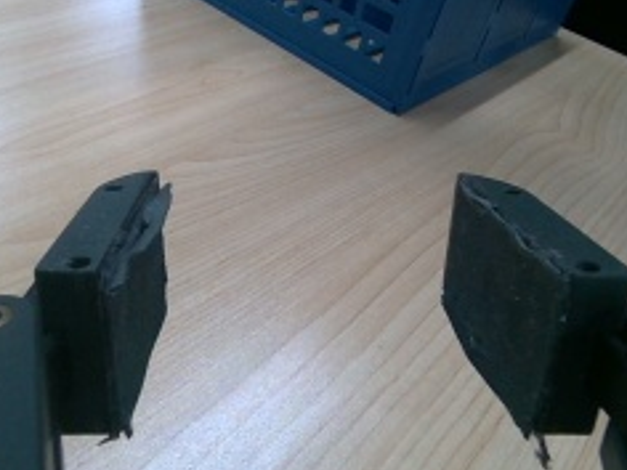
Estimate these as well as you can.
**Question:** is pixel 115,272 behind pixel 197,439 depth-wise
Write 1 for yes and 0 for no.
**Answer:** 0

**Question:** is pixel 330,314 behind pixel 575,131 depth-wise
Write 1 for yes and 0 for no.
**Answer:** 0

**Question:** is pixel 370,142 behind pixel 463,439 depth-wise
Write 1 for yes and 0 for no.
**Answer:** 1

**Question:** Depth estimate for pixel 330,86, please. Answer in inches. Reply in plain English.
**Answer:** The estimated depth of pixel 330,86 from the camera is 14.1 inches.

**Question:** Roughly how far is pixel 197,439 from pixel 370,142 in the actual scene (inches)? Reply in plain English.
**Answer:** The Euclidean distance from pixel 197,439 to pixel 370,142 measures 7.7 inches.

